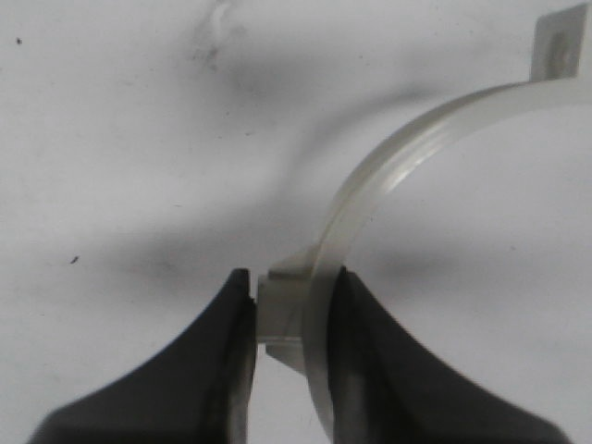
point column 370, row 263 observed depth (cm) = 18.8
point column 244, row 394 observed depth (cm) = 10.1
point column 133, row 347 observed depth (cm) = 18.1
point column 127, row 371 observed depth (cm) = 18.2
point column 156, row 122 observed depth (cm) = 17.0
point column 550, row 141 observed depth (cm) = 19.1
